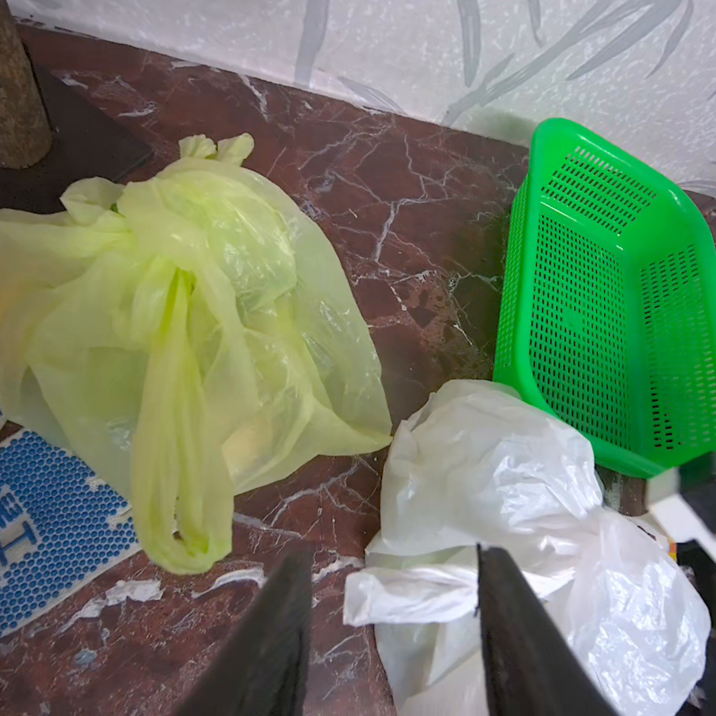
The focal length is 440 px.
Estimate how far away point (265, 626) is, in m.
0.071
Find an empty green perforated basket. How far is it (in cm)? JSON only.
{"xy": [617, 303], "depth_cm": 57.0}
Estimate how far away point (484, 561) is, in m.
0.090
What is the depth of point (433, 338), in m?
0.446
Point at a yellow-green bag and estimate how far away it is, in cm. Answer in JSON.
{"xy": [154, 316], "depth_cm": 18.5}
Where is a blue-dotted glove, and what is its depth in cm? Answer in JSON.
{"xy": [26, 530], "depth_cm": 26.5}
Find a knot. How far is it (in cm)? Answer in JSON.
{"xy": [169, 242], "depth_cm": 18.2}
